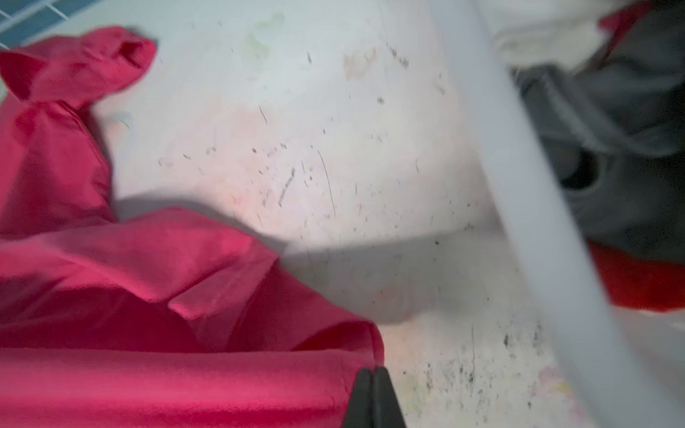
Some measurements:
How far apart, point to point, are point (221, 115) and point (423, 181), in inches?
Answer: About 7.4 in
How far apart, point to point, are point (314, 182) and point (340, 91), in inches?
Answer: About 2.8 in
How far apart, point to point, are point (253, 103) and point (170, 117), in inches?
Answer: About 3.6 in
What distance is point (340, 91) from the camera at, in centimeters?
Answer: About 22.0 cm
